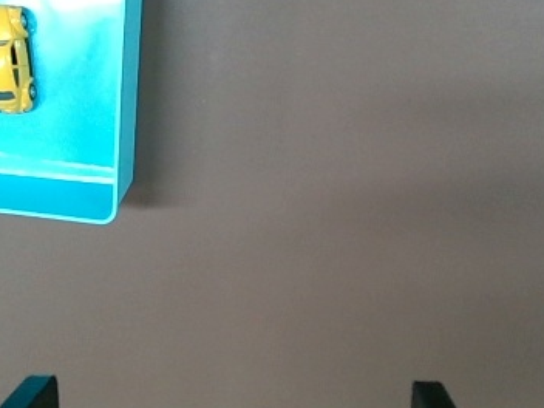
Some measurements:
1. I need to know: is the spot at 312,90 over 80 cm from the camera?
Nope.
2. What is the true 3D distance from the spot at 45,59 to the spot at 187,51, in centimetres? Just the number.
14.6
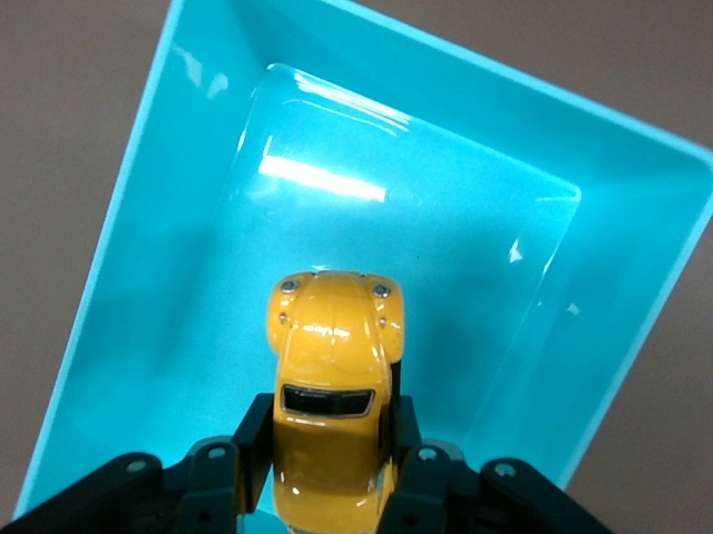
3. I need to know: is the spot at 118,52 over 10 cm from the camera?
Yep.
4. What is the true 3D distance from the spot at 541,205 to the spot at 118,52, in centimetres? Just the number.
29.7
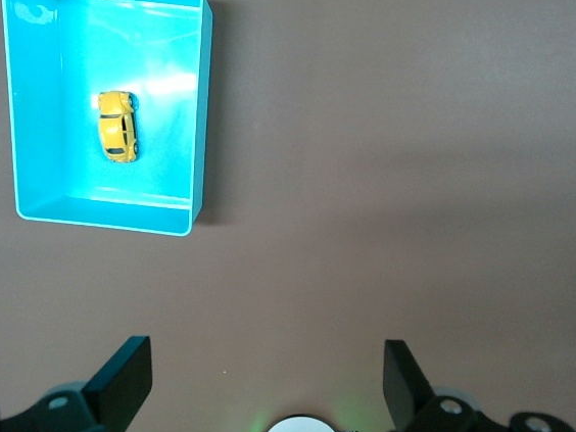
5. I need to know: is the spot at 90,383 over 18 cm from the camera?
Nope.
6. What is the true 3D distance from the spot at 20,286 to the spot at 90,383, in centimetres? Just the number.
68.9
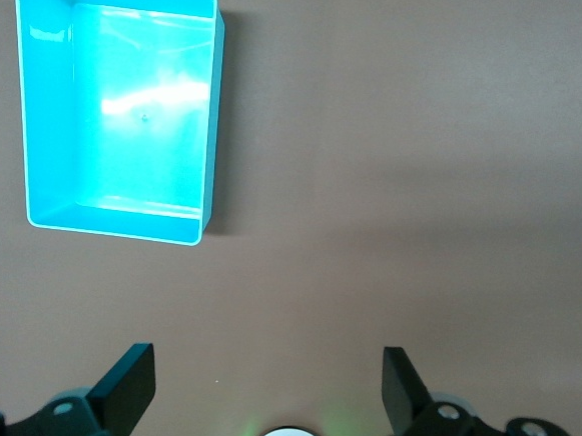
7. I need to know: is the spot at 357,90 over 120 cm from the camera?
Nope.
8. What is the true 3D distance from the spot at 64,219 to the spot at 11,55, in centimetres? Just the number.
26.3
